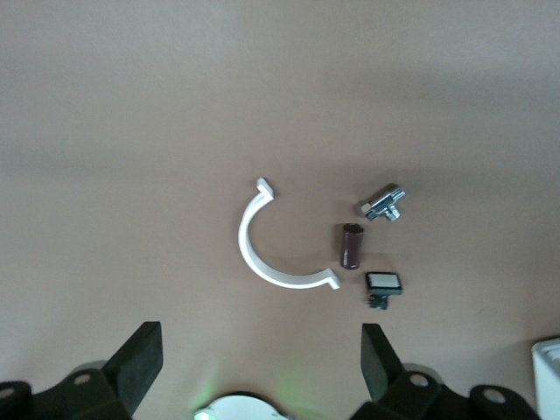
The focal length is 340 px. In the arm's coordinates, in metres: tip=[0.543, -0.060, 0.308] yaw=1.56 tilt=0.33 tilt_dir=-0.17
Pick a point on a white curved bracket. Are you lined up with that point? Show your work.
White curved bracket: pixel (276, 277)
Going straight down, the gripper lands at: (287, 166)
Offset right in the image ~ -0.017 m
Offset up in the image ~ -0.170 m
Image right, in the arm's axes = (cos(yaw), sin(yaw)) = (cos(1.56), sin(1.56)) = (0.011, 1.000)
Image up, in the arm's axes = (-sin(yaw), cos(yaw)) = (-1.000, 0.011)
Move = offset right * image right + offset up * image up = -0.017 * (0.011, 1.000) + (-0.170) * (-1.000, 0.011) = (0.170, -0.019) m
Target = tip + move = (0.543, -0.060) + (0.170, -0.019) = (0.713, -0.079) m
Distance to move = sqrt(0.170**2 + (-0.019)**2) = 0.171 m
Lined up (within 0.02 m)? 0.171 >= 0.02, so no
